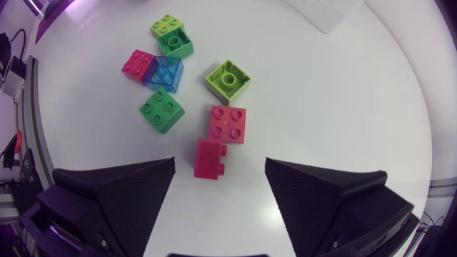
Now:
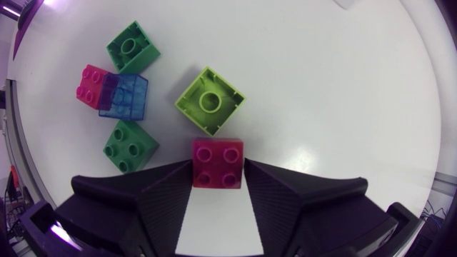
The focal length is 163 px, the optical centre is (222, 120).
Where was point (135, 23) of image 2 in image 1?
[179, 28]
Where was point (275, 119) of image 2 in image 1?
[269, 100]
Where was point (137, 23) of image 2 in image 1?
[181, 28]
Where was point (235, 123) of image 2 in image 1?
[242, 100]
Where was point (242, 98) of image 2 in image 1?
[248, 78]
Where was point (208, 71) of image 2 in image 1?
[228, 61]
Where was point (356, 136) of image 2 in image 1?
[334, 122]
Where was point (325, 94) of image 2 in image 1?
[305, 88]
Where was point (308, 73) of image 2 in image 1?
[292, 74]
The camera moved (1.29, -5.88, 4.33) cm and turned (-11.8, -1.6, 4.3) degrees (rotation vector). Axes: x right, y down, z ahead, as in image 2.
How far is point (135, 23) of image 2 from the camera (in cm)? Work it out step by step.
In image 1: (179, 28)
Lens distortion: too large to triangulate
Depth by eye ~ 9.5 cm
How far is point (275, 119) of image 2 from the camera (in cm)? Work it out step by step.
In image 1: (269, 100)
Lens distortion: small
Without the rotation = (269, 100) rotated by (11.8, 1.6, -4.3) degrees = (273, 60)
Disparity in y = 60 - 119 = -59 px
Pixels from centre = 60 - 120 = -60 px
Depth = (focal length * move down - pixels from centre * move ahead) / disparity = (163 * (-5.88) - (-60) * 4.33) / (-59) = (-958.44 - (-259.8)) / (-59) = -698.64 / (-59) = 11.8 cm
